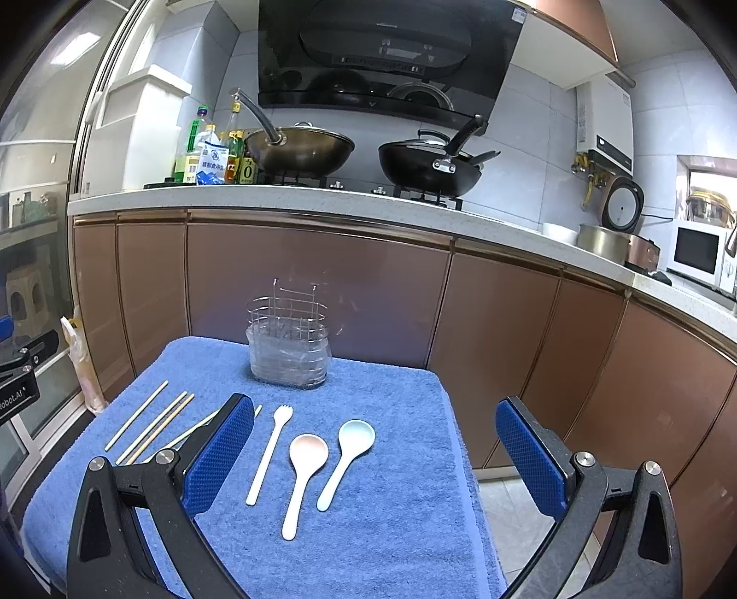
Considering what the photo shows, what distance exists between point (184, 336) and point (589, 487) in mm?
748

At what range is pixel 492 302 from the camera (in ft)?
1.899

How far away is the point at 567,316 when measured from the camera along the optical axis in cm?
60.0

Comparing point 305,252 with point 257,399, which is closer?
point 257,399

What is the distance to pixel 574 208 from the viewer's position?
102.4 centimetres

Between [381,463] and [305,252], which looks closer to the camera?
[381,463]

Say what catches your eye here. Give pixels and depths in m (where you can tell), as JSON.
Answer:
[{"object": "blue towel", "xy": [406, 530], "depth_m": 0.250}, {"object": "blue spoon", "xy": [346, 454], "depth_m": 0.344}, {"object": "pink spoon", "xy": [304, 475], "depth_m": 0.299}, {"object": "fork", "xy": [267, 454], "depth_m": 0.325}, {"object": "wire holder", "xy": [289, 343]}]

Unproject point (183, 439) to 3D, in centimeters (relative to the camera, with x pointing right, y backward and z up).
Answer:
(-27.1, -30.4, -17.6)

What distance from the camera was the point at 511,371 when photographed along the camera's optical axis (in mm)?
646

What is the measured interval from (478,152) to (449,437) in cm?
104.8

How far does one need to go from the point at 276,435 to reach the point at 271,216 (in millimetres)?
390

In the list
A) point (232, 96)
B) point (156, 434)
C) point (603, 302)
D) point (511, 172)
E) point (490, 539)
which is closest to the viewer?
point (490, 539)

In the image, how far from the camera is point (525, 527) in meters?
0.646

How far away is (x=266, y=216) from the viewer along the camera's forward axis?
49.7 centimetres

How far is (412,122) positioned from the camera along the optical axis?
2.982 feet

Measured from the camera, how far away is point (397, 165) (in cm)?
70.3

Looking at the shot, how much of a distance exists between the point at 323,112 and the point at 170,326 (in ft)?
3.036

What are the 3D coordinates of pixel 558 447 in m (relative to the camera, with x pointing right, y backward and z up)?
(0.058, -0.069, -0.042)
